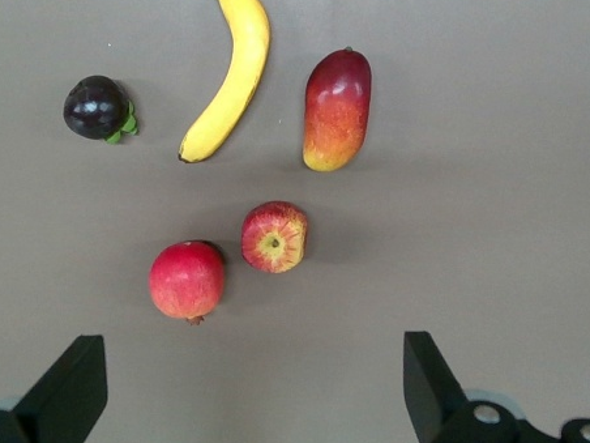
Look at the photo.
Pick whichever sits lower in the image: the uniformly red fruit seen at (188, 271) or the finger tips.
the finger tips
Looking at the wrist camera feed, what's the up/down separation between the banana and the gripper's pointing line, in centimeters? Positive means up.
16.3
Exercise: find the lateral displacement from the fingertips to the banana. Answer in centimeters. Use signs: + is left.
3.1
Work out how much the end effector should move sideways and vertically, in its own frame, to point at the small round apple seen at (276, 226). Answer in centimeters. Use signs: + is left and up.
(0.4, -3.9)
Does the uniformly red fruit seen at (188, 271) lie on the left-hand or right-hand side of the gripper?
left
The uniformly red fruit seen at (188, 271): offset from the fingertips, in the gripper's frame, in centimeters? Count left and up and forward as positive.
(9.1, -8.4, 33.2)
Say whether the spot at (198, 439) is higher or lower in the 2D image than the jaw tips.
lower
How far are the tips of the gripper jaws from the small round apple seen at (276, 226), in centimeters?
33.4
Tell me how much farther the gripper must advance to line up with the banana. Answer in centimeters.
33.5
